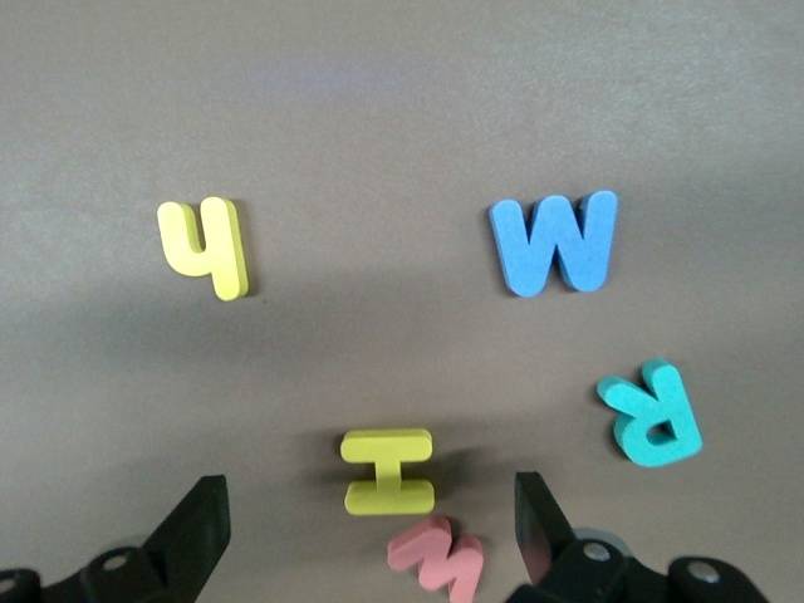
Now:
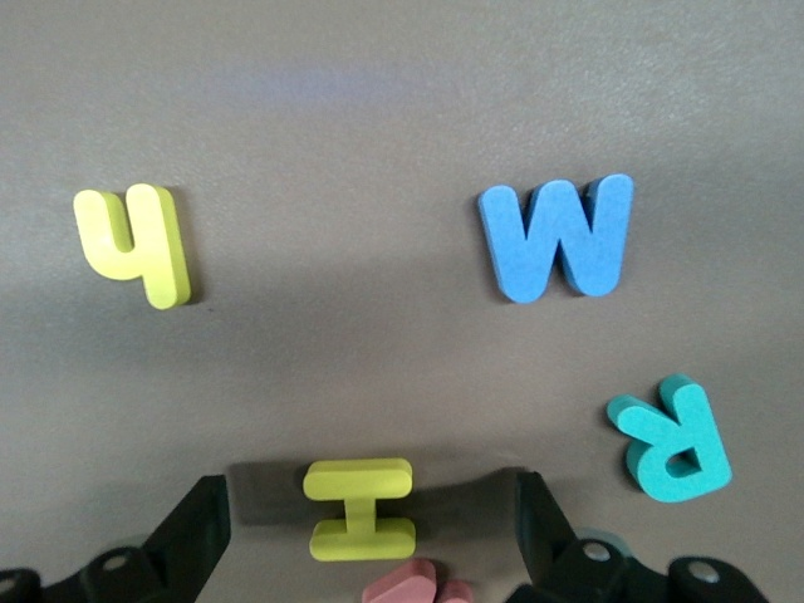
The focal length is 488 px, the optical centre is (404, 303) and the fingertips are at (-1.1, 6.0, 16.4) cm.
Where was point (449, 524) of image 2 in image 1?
[462, 485]
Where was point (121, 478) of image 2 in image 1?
[184, 444]
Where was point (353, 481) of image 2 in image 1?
[382, 446]
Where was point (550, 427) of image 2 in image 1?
[549, 402]
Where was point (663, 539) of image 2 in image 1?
[646, 500]
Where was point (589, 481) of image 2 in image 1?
[582, 449]
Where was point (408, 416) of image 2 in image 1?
[429, 392]
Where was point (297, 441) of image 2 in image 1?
[335, 413]
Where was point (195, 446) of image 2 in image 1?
[249, 417]
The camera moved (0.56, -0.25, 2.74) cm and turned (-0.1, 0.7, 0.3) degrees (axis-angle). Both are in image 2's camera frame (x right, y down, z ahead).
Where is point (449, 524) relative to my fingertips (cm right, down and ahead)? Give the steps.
Match in image 1: (462, 485)
Lens distortion: small
With the camera's turn undone = (462, 485) rotated by (0.1, -0.7, -0.3) degrees = (457, 483)
Disparity in y = 483 - 524 = -41 px
Pixels from centre = 483 - 303 = 180 px
Depth = (focal length * move down - pixels from centre * move ahead) / disparity = (488 * (-0.25) - 180 * 2.74) / (-41) = (-122 - 493.2) / (-41) = -615.2 / (-41) = 15.0 cm
Right of the camera = (x - centre x) * depth / focal length = (449 - 404) * 15.0 / 488 = 1.4 cm
Down from the camera = (y - centre y) * depth / focal length = (524 - 303) * 15.0 / 488 = 6.8 cm
From the fingertips = (right, down, depth) - fingertips = (1.4, 6.8, 15.0) - (-1.1, 6.0, 16.4) = (2.5, 0.8, -1.4) cm
Between the fingers? maybe
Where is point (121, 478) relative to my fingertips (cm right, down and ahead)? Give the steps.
Match in image 1: (184, 444)
Lens distortion: small
With the camera's turn undone = (184, 444) rotated by (0.1, -0.7, -0.3) degrees = (178, 445)
Disparity in x = 178 - 121 = 57 px
Pixels from centre = 178 - 404 = -226 px
Depth = (focal length * move right - pixels from centre * move ahead) / disparity = (488 * 0.56 - (-226) * 2.74) / 57 = (273.28 - (-619.24)) / 57 = 892.52 / 57 = 15.7 cm
Right of the camera ≈ -9.3 cm
Down from the camera ≈ 5.7 cm
From the fingertips = (right, down, depth) - fingertips = (-9.3, 5.7, 15.7) - (-1.1, 6.0, 16.4) = (-8.2, -0.3, -0.7) cm
Between the fingers? no
